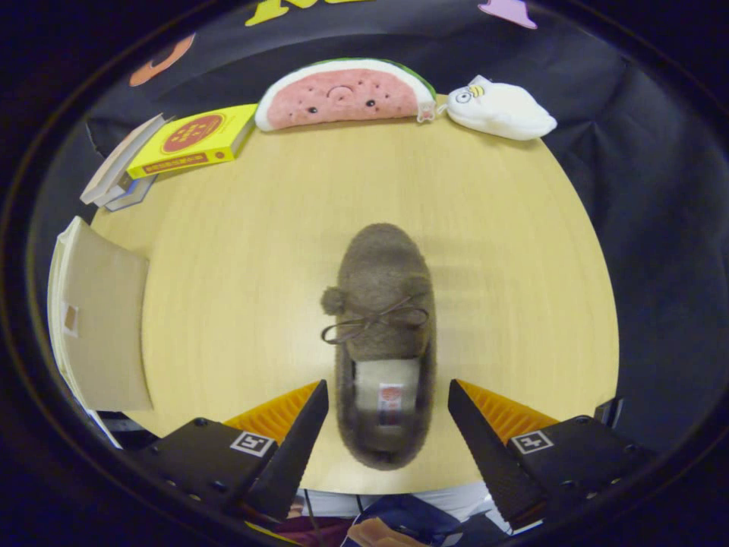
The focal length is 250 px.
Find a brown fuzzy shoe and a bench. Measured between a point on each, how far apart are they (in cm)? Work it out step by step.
Brown fuzzy shoe: pixel (384, 342), depth ≈ 15.8 cm
Bench: pixel (510, 266), depth ≈ 27.3 cm
Gap across the image ≈ 16.0 cm
Depth gap = 27.3 - 15.8 = 11.5 cm
Total distance = √(gap across the image² + depth gap²) = √(16.0² + 11.5²) = 19.7 cm
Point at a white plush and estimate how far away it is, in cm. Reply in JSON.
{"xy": [502, 111], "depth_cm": 27.8}
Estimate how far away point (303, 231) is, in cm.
26.7
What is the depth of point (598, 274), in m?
0.285
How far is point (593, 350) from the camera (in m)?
0.240
